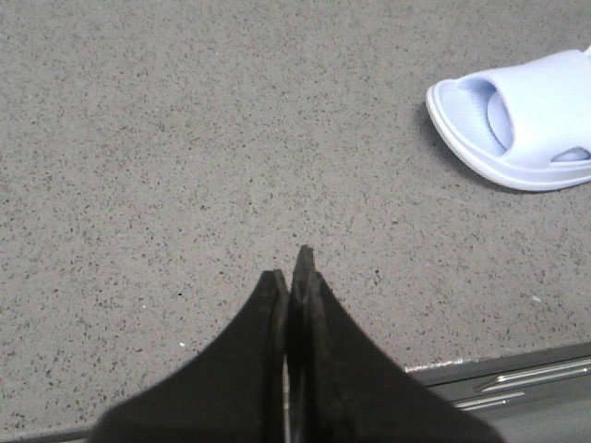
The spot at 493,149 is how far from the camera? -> It's about 33.2 centimetres away.
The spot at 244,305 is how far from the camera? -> It's about 9.9 centimetres away.
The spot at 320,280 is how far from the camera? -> It's about 11.2 centimetres away.
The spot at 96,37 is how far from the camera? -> It's about 41.0 centimetres away.
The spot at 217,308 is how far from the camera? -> It's about 28.2 centimetres away.
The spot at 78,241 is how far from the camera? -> It's about 30.1 centimetres away.
